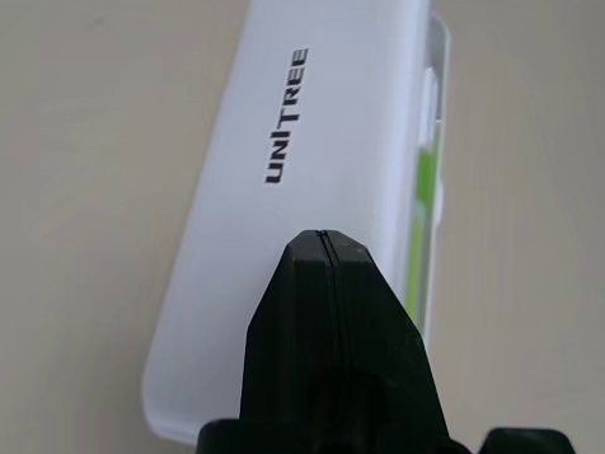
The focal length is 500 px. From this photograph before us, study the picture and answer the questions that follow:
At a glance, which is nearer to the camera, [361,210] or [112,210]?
[361,210]

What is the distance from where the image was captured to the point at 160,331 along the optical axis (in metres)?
0.176

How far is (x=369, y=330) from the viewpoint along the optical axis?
0.257ft

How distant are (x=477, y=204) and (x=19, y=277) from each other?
18.5 centimetres

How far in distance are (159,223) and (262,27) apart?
98 mm

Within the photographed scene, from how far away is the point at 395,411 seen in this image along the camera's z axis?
6.5cm

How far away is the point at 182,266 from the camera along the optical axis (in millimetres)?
183

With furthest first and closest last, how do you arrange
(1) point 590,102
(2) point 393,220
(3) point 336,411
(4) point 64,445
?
(1) point 590,102, (4) point 64,445, (2) point 393,220, (3) point 336,411

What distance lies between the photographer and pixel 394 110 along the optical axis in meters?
0.130

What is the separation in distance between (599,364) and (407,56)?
5.07 inches

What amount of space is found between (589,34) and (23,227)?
0.272 meters

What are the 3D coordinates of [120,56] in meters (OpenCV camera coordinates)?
(-0.088, -0.083, 0.241)

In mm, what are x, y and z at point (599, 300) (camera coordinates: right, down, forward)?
(110, 28, 190)

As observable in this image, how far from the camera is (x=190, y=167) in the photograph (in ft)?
0.694

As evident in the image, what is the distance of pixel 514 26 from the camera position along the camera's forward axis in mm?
248

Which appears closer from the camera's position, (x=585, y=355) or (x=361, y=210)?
(x=361, y=210)

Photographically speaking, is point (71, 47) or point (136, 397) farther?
point (71, 47)

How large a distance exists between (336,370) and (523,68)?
0.215 m

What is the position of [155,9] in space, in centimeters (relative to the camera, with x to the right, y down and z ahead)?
(-7.5, -11.1, 25.4)

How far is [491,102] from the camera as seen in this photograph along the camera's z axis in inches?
9.01

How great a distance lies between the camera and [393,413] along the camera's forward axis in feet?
0.213

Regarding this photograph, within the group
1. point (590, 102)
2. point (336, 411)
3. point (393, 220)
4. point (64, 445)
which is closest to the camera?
point (336, 411)

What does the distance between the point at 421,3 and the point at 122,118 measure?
0.140 metres
